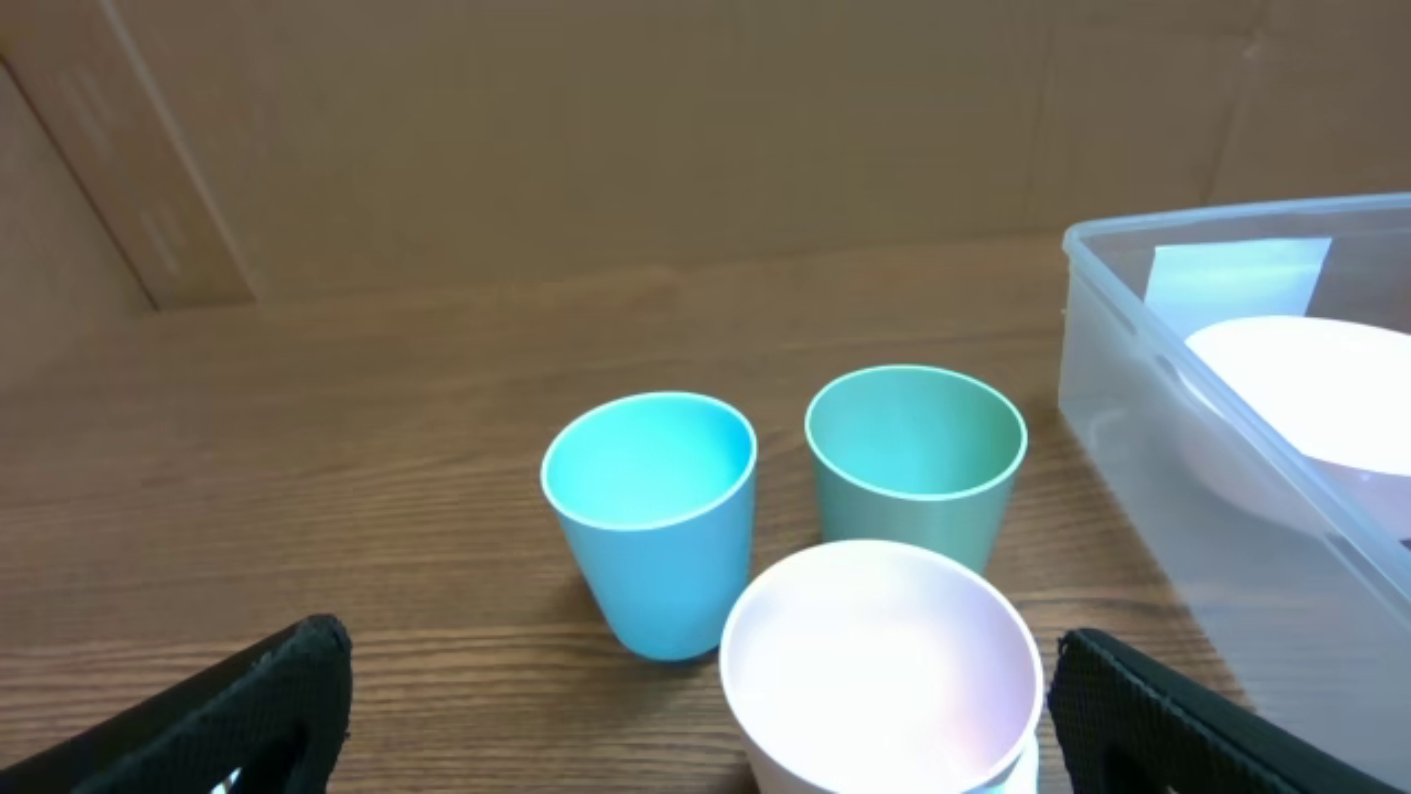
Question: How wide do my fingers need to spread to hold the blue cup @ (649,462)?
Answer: About 6.4 cm

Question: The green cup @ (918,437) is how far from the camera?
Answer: About 29.4 cm

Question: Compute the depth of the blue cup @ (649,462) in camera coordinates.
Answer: About 29.0 cm

